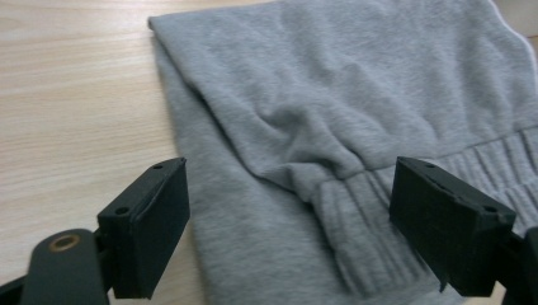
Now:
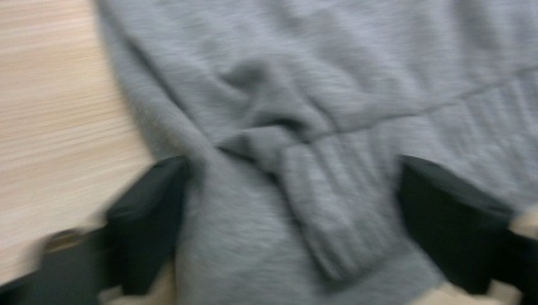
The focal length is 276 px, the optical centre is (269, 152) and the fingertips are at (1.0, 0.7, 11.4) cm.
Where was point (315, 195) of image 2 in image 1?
[346, 225]
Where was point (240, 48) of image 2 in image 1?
[278, 93]
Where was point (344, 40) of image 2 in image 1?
[369, 91]
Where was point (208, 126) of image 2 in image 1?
[252, 160]
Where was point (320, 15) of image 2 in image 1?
[349, 70]
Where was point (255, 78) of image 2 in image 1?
[295, 121]
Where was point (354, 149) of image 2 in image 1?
[383, 184]
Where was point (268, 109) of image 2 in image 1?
[308, 150]
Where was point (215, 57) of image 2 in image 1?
[258, 100]
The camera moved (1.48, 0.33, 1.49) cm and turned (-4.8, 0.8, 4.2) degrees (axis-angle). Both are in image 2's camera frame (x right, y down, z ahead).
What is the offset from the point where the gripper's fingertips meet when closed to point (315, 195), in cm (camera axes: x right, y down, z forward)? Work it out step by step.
Match in image 1: (346, 225)
Lens distortion: small
Without the rotation = (346, 225) rotated by (4.8, -0.8, -4.2) degrees = (345, 195)
Parallax in x = 345 - 315 = 30 px
Pixels from centre = 345 - 269 = 76 px
Depth = (focal length · move right - pixels from centre · move ahead) / parallax = (276 · 1.48 - 76 · 1.49) / 30 = (408.48 - 113.24) / 30 = 295.24 / 30 = 9.8 cm
Right of the camera = (x - centre x) · depth / focal length = (315 - 269) · 9.8 / 276 = 1.6 cm
Down from the camera = (y - centre y) · depth / focal length = (195 - 152) · 9.8 / 276 = 1.5 cm
Offset = (right, down, depth) - fingertips = (1.6, 1.5, 9.8) - (1.0, 0.7, 11.4) = (0.6, 0.8, -1.6) cm
Would the fingertips close on that exact spot? yes
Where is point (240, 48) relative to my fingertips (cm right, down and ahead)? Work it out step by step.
Match in image 1: (278, 93)
Lens distortion: small
Without the rotation = (278, 93) rotated by (4.8, -0.8, -4.2) degrees = (269, 68)
Parallax in x = 269 - 240 = 29 px
Pixels from centre = 269 - 269 = 0 px
Depth = (focal length · move right - pixels from centre · move ahead) / parallax = (276 · 1.48 - 0 · 1.49) / 29 = (408.48 - 0) / 29 = 408.48 / 29 = 14.1 cm
Right of the camera = (x - centre x) · depth / focal length = (240 - 269) · 14.1 / 276 = -1.5 cm
Down from the camera = (y - centre y) · depth / focal length = (48 - 152) · 14.1 / 276 = -5.3 cm
Offset = (right, down, depth) - fingertips = (-1.5, -5.3, 14.1) - (1.0, 0.7, 11.4) = (-2.5, -6.0, 2.7) cm
Would the fingertips close on that exact spot? no
